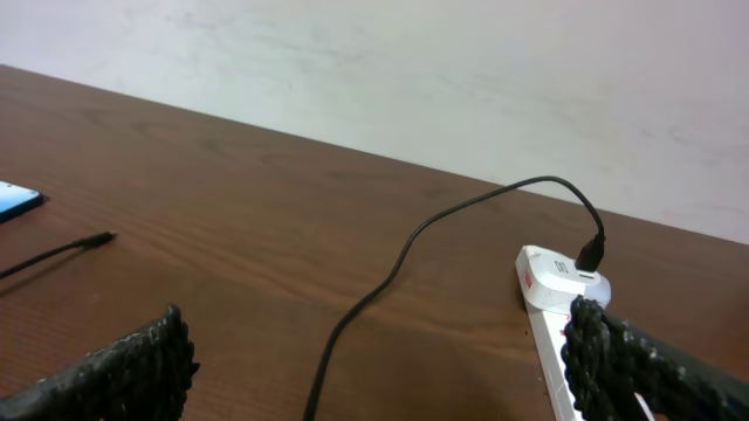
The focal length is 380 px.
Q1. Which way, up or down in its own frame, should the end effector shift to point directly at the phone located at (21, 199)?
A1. down

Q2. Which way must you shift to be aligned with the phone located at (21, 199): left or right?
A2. left

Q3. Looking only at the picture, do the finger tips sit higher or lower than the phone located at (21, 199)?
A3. lower

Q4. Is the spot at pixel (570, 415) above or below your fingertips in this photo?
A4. below

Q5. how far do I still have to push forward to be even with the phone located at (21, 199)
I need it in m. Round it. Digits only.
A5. 0.26

